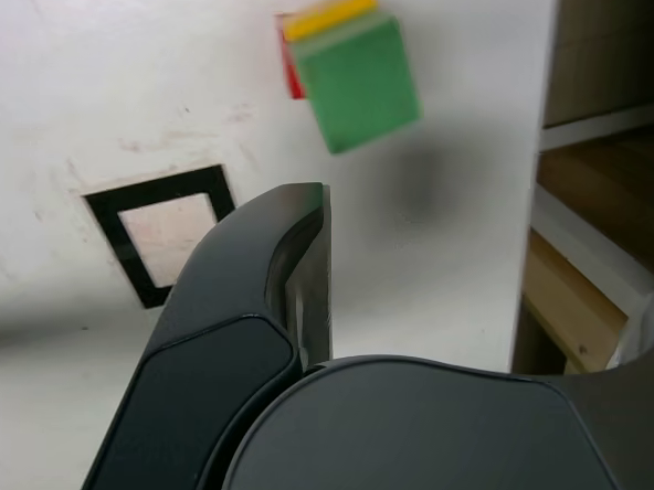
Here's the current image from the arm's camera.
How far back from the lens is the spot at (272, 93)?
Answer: Around 272 mm.
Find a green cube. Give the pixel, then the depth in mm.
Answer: (357, 82), 175 mm
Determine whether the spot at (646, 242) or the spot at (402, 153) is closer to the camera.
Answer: The spot at (402, 153).
